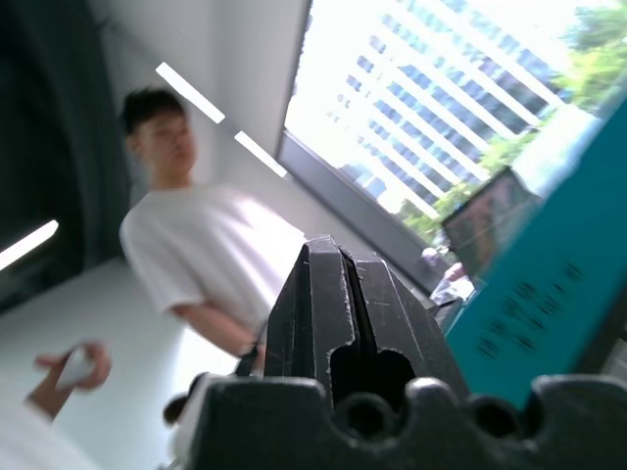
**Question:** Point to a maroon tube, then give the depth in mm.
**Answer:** This image doesn't seem to have a maroon tube in it.

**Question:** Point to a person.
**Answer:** [211, 258]

